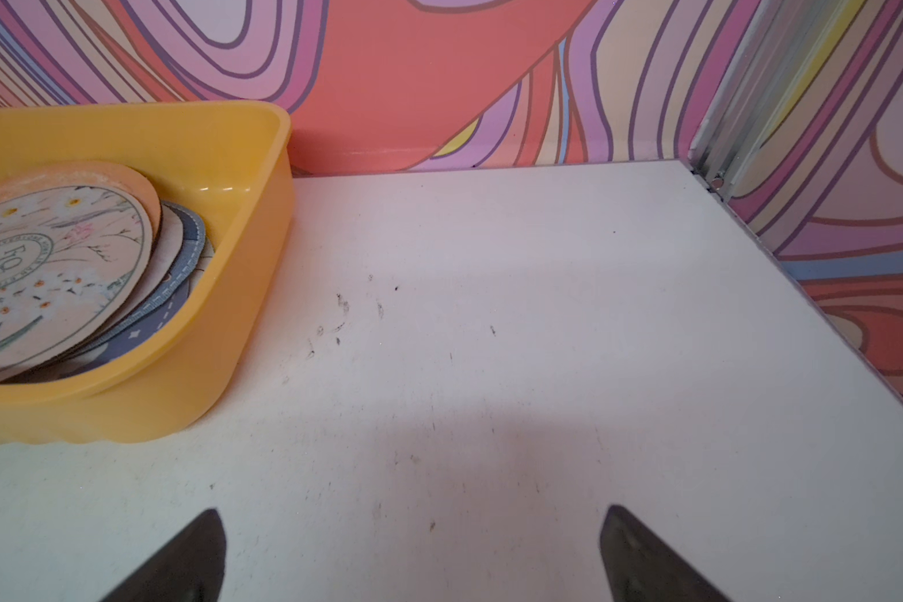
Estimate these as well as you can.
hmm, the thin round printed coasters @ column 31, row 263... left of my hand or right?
Left.

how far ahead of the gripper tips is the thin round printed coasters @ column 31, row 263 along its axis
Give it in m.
About 0.177m.

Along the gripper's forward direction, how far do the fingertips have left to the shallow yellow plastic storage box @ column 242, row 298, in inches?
About 5.2in.

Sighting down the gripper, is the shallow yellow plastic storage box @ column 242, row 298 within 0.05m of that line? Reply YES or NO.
NO.

